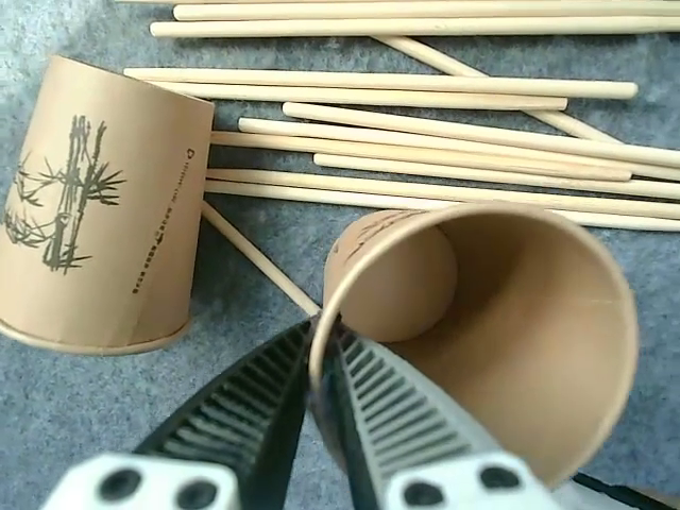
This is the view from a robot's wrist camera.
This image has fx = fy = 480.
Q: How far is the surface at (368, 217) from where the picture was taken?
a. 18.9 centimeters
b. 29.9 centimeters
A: a
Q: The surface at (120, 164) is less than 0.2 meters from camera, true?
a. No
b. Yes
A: b
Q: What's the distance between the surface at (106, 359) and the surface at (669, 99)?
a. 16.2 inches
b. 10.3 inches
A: b
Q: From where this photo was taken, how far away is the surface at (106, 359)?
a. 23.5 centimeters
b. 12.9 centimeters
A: a
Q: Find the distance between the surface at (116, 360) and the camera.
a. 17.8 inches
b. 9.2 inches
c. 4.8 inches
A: b
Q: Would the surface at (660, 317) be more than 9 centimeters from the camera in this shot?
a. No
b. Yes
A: b
